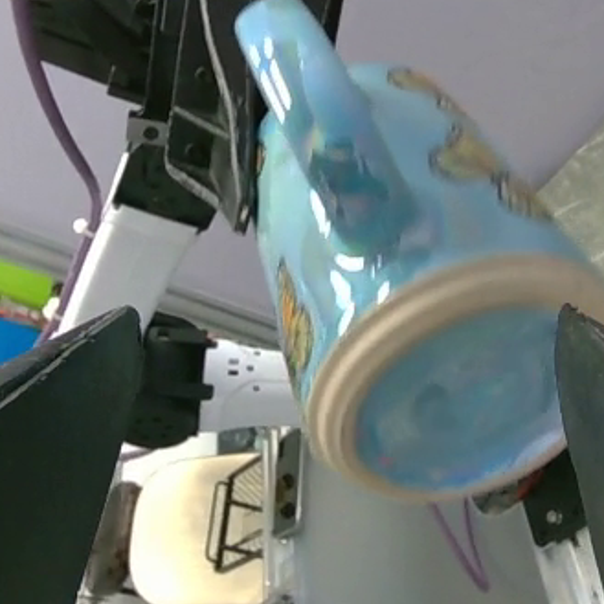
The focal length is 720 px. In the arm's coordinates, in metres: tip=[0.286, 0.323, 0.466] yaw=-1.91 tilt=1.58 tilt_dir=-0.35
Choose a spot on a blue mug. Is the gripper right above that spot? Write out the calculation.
Blue mug: at (423, 274)
Spot straight below the gripper: (387, 340)
Offset right in the image ≈ 0.012 m
Offset up in the image ≈ 0.011 m
Image right, in the arm's axes = (cos(yaw), sin(yaw)) = (cos(-1.91), sin(-1.91)) = (-0.333, -0.943)
Image up, in the arm's axes = (-sin(yaw), cos(yaw)) = (0.943, -0.333)
Move = offset right · image right + offset up · image up = 0.012 · (-0.333, -0.943) + 0.011 · (0.943, -0.333) = (0.006, -0.015) m
New position = tip + move = (0.286, 0.323) + (0.006, -0.015) = (0.292, 0.308) m
Distance to move = √(0.006² + (-0.015)²) = 0.016 m
Lined up (within 0.02 m)? 0.016 < 0.02, so yes
